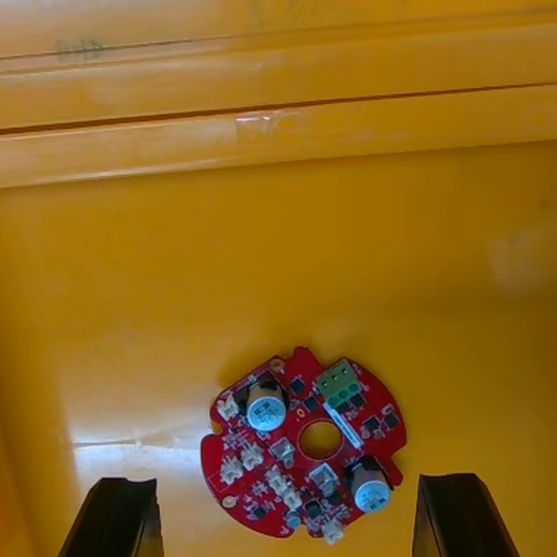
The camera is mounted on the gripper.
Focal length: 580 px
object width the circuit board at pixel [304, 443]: 0.091 m
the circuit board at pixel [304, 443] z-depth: 0.258 m
